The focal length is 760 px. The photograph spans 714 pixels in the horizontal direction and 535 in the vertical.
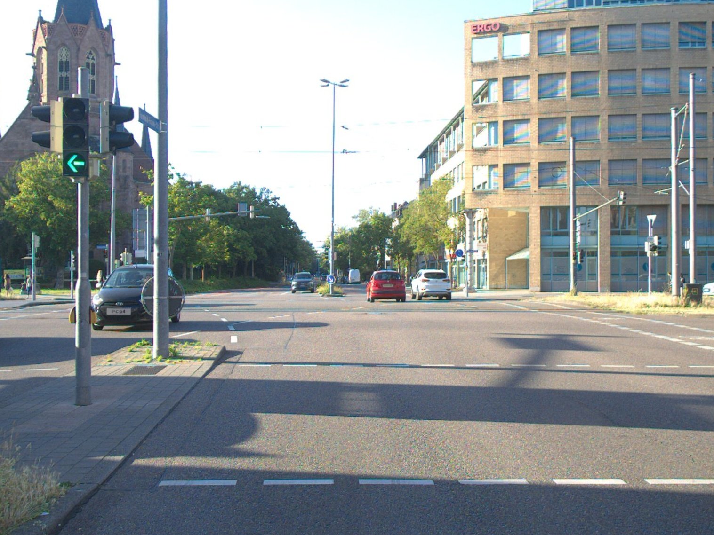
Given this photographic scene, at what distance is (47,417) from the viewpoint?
7.61 meters

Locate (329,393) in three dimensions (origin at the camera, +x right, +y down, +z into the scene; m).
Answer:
(-0.33, 1.43, 9.08)

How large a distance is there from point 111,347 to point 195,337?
2.24 meters

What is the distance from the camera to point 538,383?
10.0m

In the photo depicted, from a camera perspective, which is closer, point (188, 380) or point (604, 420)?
point (604, 420)

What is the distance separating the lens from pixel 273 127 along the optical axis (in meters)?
27.9

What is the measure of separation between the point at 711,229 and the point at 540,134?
1556 centimetres

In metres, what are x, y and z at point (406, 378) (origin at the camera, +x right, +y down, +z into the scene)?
(0.66, 1.43, 10.27)

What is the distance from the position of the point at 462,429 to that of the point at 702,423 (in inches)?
97.8

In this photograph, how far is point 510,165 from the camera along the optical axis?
64.3 m

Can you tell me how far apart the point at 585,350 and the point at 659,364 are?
5.86 ft

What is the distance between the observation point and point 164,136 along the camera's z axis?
12.1 meters

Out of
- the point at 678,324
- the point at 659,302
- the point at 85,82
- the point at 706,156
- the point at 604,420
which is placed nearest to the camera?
the point at 604,420

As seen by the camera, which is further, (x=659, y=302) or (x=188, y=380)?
(x=659, y=302)

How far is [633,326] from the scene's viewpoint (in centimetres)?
1865

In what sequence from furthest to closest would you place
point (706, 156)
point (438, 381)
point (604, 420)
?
point (706, 156) → point (438, 381) → point (604, 420)

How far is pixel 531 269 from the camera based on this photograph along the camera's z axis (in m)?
63.6

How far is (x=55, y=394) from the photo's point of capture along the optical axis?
8.97m

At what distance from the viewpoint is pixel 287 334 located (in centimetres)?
1674

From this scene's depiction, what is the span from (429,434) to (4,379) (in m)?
6.63

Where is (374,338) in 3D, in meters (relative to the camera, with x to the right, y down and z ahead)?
(0.37, 1.39, 15.59)

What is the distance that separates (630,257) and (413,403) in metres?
58.4

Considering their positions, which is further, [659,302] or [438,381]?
[659,302]
